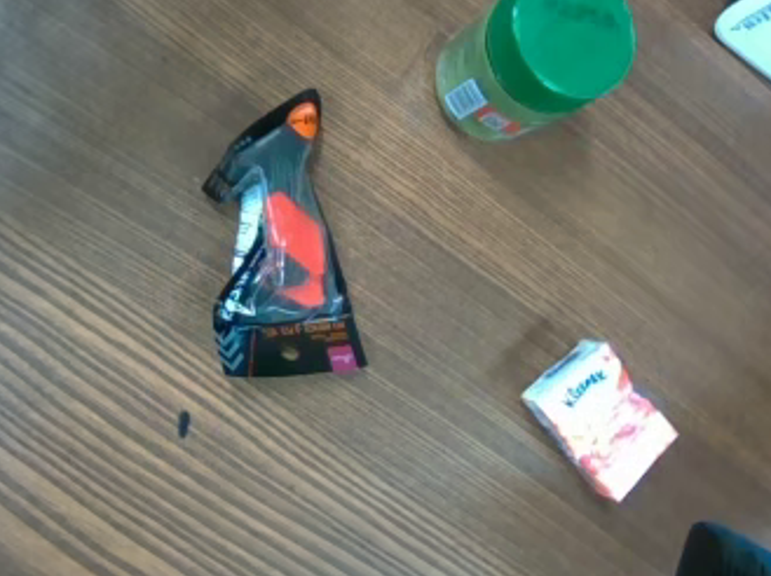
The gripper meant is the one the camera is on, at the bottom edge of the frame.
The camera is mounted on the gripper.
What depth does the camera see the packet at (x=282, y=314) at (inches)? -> 14.8
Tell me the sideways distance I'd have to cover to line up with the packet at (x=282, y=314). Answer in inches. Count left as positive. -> 0.3
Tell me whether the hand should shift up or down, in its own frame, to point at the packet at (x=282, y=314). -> down
